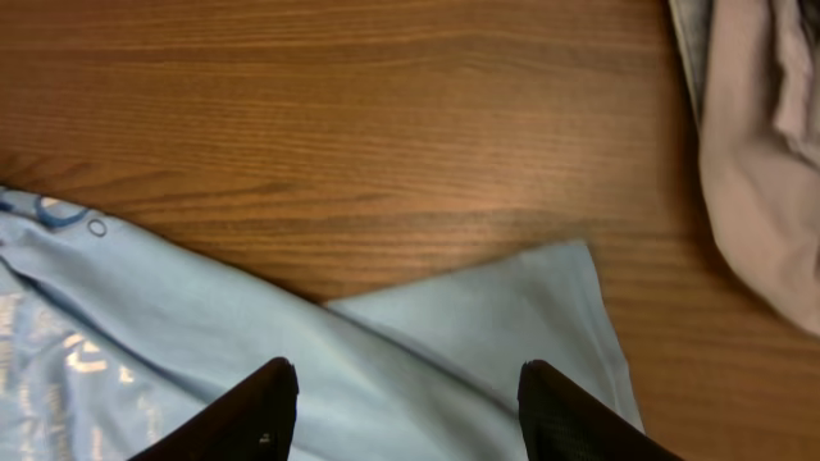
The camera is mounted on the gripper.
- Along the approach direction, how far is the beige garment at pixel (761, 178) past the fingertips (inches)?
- That'd be 3.4 inches.
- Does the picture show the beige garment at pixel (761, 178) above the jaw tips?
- Yes.
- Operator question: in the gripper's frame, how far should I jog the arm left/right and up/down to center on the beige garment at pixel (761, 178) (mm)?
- The gripper should go 142 millimetres right and 21 millimetres up.
